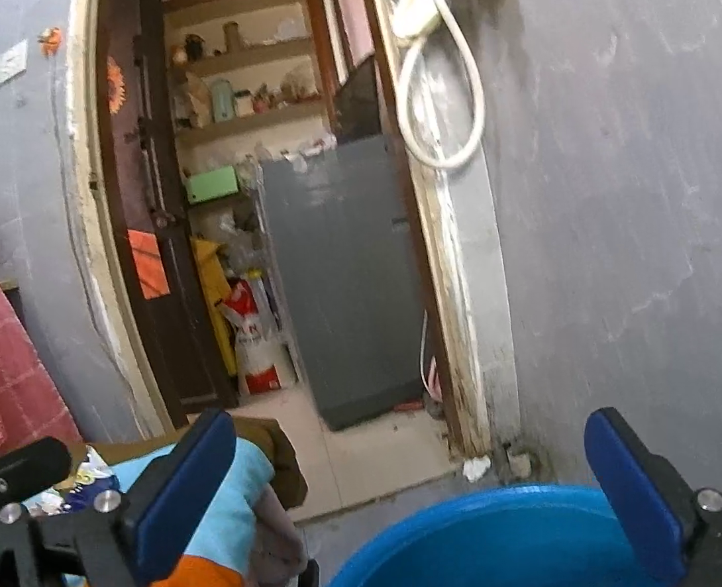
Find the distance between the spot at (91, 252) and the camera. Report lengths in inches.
27.4 inches

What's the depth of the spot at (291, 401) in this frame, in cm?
157.5 centimeters

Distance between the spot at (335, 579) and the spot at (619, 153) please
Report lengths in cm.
57.9 centimeters

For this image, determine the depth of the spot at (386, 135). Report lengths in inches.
45.2 inches

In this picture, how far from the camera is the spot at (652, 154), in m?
0.384 meters

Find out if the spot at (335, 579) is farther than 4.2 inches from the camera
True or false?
true

